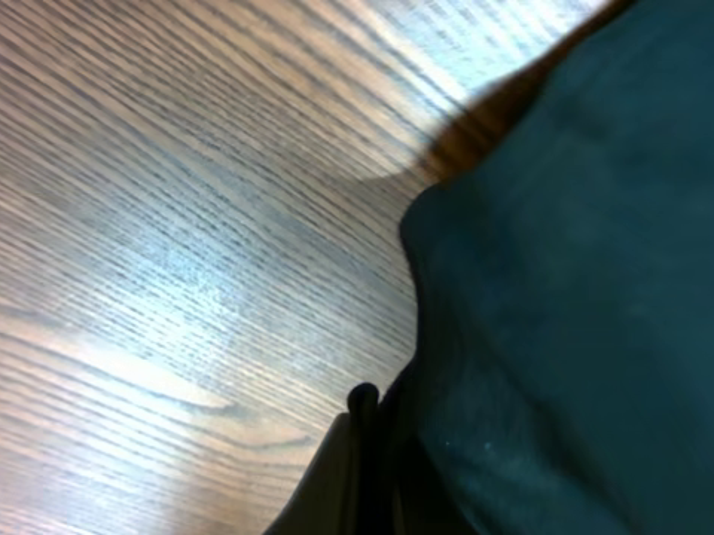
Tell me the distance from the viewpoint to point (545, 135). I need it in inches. Approximately 6.6 in
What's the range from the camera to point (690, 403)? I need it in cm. Approximately 21.6 cm
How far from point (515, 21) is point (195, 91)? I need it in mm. Approximately 103 mm
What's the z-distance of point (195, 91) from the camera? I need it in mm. Approximately 155 mm
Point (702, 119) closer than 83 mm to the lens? No
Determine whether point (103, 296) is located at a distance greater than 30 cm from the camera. No
